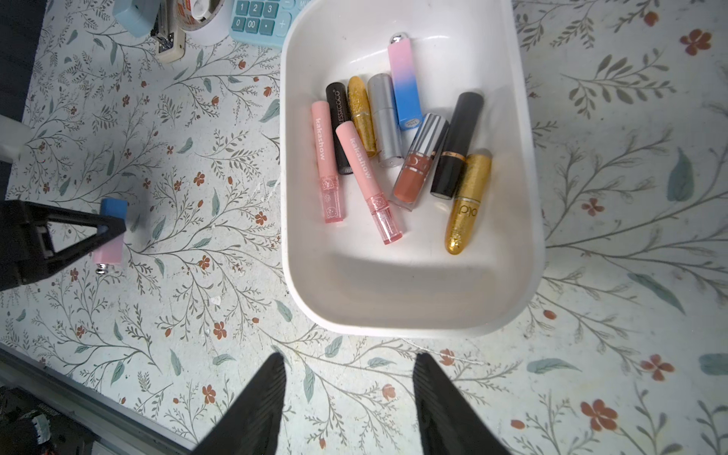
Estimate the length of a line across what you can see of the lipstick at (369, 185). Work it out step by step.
Actual size ~ 10.5 cm
Edges: (342, 124), (394, 241)
Size in the image = sqrt((394 - 342)**2 + (241 - 124)**2) = 128 px
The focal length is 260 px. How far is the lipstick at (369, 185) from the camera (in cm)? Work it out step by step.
Depth = focal length * actual size / size in the image = 260 * 10.5 / 128 = 21.3 cm
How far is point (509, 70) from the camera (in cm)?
15.9
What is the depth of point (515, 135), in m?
0.16
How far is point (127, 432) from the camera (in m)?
0.31
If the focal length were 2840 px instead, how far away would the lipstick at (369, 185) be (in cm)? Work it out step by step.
Depth = focal length * actual size / size in the image = 2840 * 10.5 / 128 = 233.0 cm
